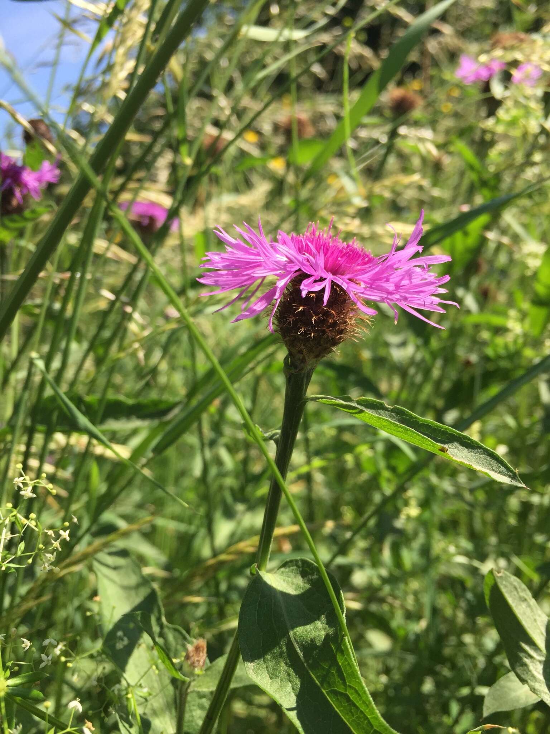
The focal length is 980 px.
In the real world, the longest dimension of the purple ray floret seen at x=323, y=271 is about 5 centimeters.
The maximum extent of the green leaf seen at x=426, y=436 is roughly 4 centimeters.
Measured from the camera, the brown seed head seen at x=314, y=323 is 19 centimeters away.
